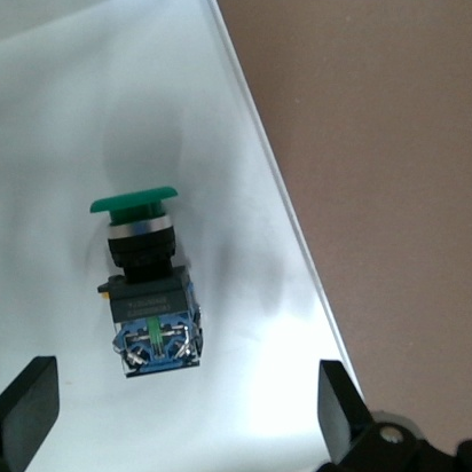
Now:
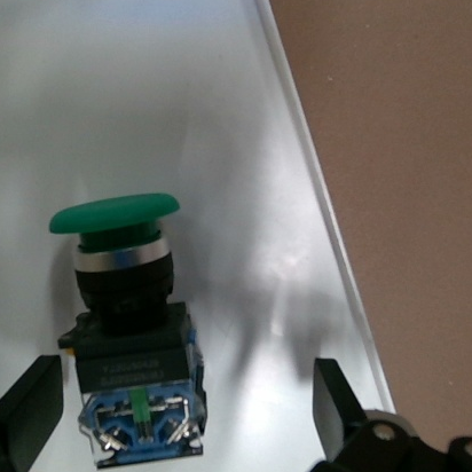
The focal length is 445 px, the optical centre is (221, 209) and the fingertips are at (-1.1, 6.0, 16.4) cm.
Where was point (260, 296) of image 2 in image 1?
[239, 258]
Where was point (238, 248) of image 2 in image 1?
[223, 224]
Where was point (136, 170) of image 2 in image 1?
[147, 172]
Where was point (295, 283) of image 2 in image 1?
[264, 248]
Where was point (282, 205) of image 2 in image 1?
[252, 194]
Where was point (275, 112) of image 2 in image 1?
[244, 129]
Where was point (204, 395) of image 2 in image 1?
[200, 329]
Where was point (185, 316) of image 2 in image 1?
[184, 271]
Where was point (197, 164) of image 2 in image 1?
[190, 166]
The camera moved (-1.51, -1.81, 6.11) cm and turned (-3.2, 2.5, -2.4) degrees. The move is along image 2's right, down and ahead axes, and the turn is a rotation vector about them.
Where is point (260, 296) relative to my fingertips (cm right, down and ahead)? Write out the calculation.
Match in image 1: (239, 258)
Lens distortion: small
Corrected for the turn = (239, 258) rotated by (3.2, -2.5, 2.4) degrees = (218, 233)
Parallax in y = 233 − 296 = -63 px
Pixels from centre = 233 − 209 = 24 px
Depth = (focal length × move down − pixels from centre × move ahead) ÷ parallax = (445 × (-1.81) − 24 × 6.11) ÷ (-63) = (-805.45 − 146.64) ÷ (-63) = -952.09 ÷ (-63) = 15.1 cm
Right of the camera = (x − centre x) × depth ÷ focal length = (260 − 221) × 15.1 ÷ 445 = 1.3 cm
Down from the camera = (y − centre y) × depth ÷ focal length = (296 − 209) × 15.1 ÷ 445 = 3.0 cm
Offset = (right, down, depth) − fingertips = (1.3, 3.0, 15.1) − (-1.1, 6.0, 16.4) = (2.4, -3.0, -1.3) cm
If I closed now, would that point be between the fingertips? no
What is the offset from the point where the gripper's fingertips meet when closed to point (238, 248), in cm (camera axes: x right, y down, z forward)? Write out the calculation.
Match in image 1: (223, 224)
Lens distortion: small
Corrected for the turn = (223, 224) rotated by (3.2, -2.5, 2.4) degrees = (203, 199)
Parallax in y = 199 − 248 = -49 px
Pixels from centre = 199 − 209 = -10 px
Depth = (focal length × move down − pixels from centre × move ahead) ÷ parallax = (445 × (-1.81) − (-10) × 6.11) ÷ (-49) = (-805.45 − (-61.1)) ÷ (-49) = -744.35 ÷ (-49) = 15.2 cm
Right of the camera = (x − centre x) × depth ÷ focal length = (238 − 221) × 15.2 ÷ 445 = 0.6 cm
Down from the camera = (y − centre y) × depth ÷ focal length = (248 − 209) × 15.2 ÷ 445 = 1.3 cm
Offset = (right, down, depth) − fingertips = (0.6, 1.3, 15.2) − (-1.1, 6.0, 16.4) = (1.7, -4.7, -1.2) cm
If I closed now, would that point be between the fingertips? no
